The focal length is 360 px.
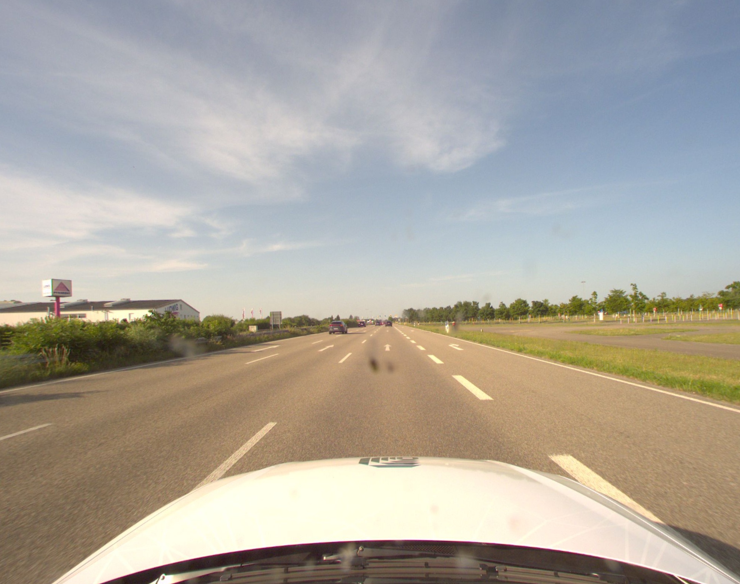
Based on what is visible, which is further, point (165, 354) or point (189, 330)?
point (189, 330)

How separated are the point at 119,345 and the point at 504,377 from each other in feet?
45.2

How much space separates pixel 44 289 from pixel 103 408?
53208 millimetres

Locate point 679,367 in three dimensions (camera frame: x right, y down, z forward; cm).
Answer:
(903, 218, 1013)

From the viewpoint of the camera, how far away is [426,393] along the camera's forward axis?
7271 mm

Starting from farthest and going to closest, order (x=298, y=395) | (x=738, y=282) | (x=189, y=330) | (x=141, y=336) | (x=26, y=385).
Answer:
(x=738, y=282)
(x=189, y=330)
(x=141, y=336)
(x=26, y=385)
(x=298, y=395)

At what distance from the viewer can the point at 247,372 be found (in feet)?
36.5

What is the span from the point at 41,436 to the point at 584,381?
10.2 meters

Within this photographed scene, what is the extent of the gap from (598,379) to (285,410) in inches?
298

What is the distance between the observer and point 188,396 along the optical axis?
24.9 feet

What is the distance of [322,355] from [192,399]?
9.44 m

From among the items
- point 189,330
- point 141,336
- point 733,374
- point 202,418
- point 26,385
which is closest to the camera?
point 202,418

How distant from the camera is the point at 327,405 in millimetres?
6495

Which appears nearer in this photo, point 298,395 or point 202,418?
point 202,418

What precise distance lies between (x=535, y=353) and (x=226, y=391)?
11990 millimetres

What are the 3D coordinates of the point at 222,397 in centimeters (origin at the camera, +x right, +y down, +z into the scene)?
(-299, 213, 738)

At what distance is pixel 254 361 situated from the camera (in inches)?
555

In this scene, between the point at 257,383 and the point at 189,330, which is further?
the point at 189,330

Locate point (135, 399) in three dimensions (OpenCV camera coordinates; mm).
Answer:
(-4732, 2157, 7389)

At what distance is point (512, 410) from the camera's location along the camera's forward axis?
5.80m

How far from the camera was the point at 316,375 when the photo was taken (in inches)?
400

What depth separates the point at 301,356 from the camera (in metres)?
15.7

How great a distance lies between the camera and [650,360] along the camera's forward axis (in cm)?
1172
